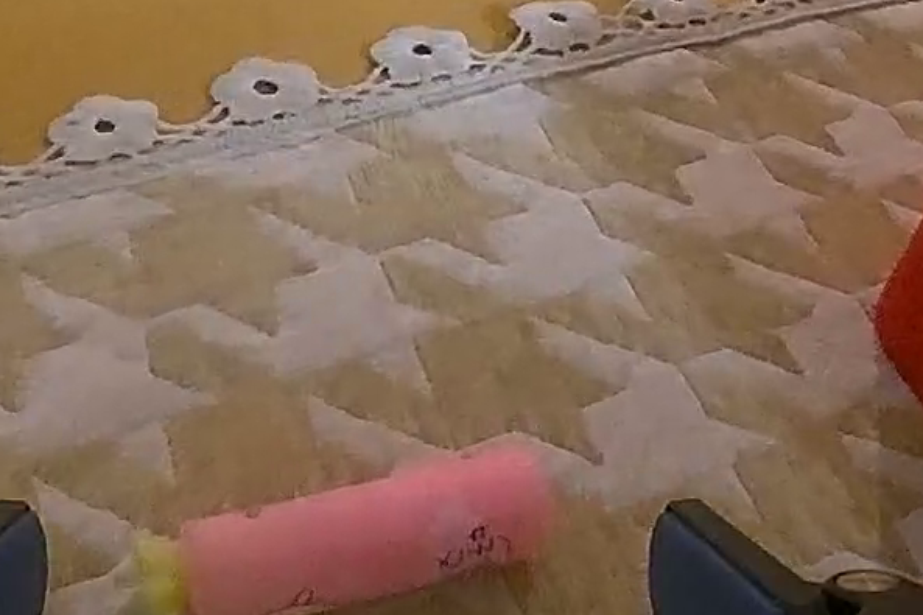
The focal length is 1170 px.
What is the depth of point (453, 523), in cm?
16.1
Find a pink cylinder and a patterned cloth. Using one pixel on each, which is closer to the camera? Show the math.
Pink cylinder: pixel (459, 513), depth ~ 16.1 cm
Patterned cloth: pixel (634, 267), depth ~ 21.6 cm
Comparison: 16.1 < 21.6
Closer: pink cylinder
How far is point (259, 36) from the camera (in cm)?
25.6
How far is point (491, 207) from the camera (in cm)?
22.4
